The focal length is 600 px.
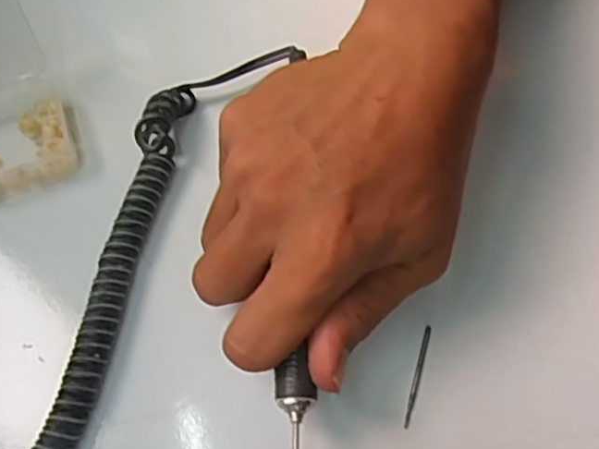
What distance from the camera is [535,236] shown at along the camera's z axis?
0.280m

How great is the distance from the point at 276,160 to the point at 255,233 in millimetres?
28

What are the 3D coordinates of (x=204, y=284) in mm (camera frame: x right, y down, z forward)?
(-39, 24, 244)

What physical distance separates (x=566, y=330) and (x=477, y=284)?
4.1cm

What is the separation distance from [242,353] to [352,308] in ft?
0.144

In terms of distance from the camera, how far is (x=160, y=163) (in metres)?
0.290

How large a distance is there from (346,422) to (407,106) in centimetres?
12.7

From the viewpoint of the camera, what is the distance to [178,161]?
30.8 cm

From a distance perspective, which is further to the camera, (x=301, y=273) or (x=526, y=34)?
(x=526, y=34)

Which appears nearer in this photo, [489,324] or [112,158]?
[489,324]

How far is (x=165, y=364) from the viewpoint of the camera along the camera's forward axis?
25.6cm

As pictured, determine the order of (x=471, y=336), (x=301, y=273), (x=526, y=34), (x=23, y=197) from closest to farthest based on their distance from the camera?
(x=301, y=273), (x=471, y=336), (x=23, y=197), (x=526, y=34)

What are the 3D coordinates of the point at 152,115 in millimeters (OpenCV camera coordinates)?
(-72, -53, 291)

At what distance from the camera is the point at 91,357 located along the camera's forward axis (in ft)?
0.809

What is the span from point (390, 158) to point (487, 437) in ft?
0.389

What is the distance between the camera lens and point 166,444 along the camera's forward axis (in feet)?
0.797

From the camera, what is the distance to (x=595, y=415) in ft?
0.800

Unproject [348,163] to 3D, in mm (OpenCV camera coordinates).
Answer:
(17, -22, 215)

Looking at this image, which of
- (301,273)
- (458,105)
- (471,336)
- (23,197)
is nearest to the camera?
(301,273)

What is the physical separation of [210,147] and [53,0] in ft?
0.663

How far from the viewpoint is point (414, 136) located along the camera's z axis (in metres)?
0.221

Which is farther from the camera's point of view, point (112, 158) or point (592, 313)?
point (112, 158)

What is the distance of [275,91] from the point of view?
23.9 centimetres
